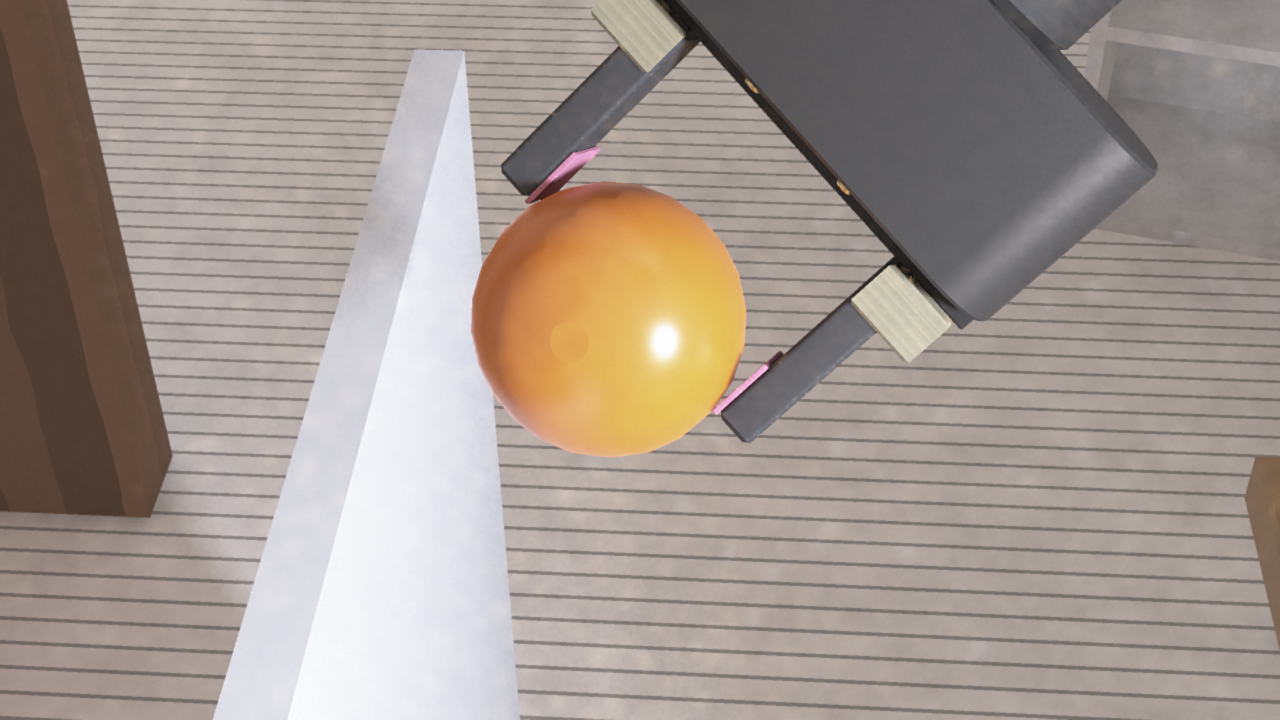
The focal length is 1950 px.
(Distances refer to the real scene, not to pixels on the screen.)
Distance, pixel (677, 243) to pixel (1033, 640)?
1.18 m
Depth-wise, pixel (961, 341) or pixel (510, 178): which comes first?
Pixel (510, 178)
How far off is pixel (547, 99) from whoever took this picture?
2.22 m
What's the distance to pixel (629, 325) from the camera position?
0.48 m
